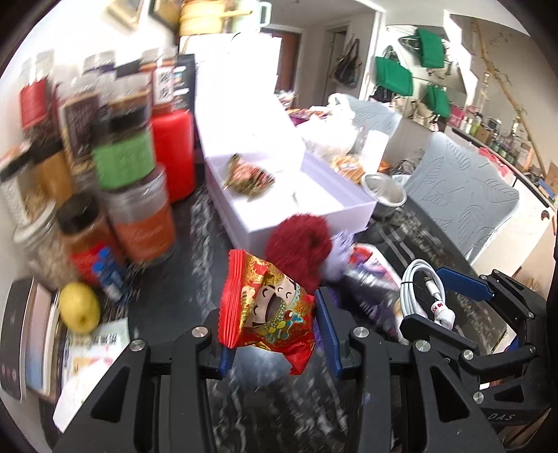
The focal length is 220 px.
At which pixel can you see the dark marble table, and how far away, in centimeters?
[167, 307], 20.8 centimeters

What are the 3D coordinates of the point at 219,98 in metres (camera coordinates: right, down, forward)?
(-0.142, -0.337, 0.433)

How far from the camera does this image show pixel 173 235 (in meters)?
0.260

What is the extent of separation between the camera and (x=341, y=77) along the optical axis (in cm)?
177.8

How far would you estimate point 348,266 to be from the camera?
23.7 cm

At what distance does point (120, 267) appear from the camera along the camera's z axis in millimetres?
196

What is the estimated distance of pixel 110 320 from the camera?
176mm

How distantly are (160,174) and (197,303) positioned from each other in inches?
5.91

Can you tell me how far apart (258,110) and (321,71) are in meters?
3.103

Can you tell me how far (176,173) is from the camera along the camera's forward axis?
12.33 inches

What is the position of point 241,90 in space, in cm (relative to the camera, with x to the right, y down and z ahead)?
(-9.6, -37.8, 46.0)

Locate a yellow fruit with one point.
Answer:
(79, 307)

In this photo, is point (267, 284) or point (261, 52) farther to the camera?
point (261, 52)

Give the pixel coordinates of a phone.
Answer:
(14, 335)

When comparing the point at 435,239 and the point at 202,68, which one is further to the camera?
the point at 202,68

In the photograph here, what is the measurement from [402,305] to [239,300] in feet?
0.345

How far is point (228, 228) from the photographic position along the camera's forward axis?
30.9 centimetres

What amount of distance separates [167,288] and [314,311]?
7.54 inches

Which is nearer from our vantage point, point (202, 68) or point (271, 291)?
point (271, 291)

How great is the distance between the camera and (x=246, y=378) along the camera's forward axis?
16.6cm
